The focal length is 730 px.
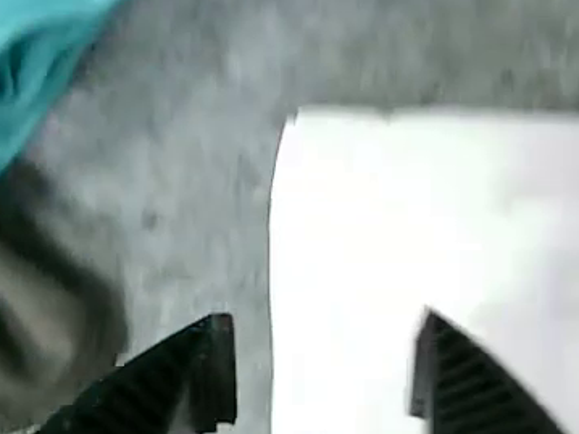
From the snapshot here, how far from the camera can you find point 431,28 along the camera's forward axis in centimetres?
14.9

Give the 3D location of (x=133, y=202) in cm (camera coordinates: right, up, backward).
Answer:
(-3.5, 0.3, -16.2)

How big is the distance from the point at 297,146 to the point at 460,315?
0.193 feet

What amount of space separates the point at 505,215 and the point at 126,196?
8.5cm

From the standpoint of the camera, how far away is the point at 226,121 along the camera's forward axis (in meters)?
0.155

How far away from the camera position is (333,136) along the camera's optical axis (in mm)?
157

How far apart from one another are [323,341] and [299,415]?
24mm

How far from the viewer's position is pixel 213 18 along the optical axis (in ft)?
0.481

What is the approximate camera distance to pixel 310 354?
18.2 centimetres

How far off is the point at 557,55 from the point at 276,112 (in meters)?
0.058

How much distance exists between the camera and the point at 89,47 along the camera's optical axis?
14.8cm

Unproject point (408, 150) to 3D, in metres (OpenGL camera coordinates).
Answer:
(0.026, 0.014, -0.159)

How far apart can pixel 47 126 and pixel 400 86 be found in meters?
0.075

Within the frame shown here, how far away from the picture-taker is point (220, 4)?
14.6 cm

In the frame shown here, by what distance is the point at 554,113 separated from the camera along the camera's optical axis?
15.7 cm

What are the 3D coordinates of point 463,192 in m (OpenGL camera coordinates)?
(0.038, 0.005, -0.163)

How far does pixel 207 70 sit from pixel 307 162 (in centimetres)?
2.9

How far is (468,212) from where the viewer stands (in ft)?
0.543
